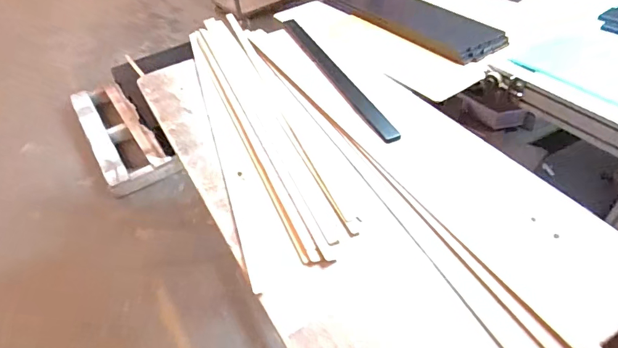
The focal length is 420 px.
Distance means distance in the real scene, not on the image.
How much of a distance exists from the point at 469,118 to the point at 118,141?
2034 millimetres

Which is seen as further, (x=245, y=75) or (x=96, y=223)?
(x=96, y=223)

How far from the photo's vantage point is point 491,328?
638 millimetres

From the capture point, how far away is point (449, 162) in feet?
3.018

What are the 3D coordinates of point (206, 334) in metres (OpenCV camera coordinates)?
(-0.387, 0.608, 1.578)

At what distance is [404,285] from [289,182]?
0.333 meters

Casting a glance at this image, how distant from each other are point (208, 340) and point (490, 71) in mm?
1345

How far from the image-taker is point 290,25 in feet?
5.003

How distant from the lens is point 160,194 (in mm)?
2204

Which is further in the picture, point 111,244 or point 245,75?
point 111,244

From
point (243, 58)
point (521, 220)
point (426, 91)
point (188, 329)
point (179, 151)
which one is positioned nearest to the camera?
point (521, 220)

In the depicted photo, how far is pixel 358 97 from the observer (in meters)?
1.129

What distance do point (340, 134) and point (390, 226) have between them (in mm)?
313

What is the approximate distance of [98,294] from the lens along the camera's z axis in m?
1.805

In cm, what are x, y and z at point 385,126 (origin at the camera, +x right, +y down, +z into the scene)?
(18.7, -11.7, 102.3)

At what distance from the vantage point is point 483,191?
2.817 feet

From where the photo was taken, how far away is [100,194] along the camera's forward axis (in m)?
2.298

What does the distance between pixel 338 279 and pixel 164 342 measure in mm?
1133

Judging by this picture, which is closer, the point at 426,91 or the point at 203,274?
the point at 426,91

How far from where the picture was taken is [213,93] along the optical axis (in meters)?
1.216

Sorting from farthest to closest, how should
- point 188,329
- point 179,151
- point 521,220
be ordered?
point 188,329 → point 179,151 → point 521,220

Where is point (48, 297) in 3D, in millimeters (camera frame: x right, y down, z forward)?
(-1150, 546, 1838)

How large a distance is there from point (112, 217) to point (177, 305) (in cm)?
75.3
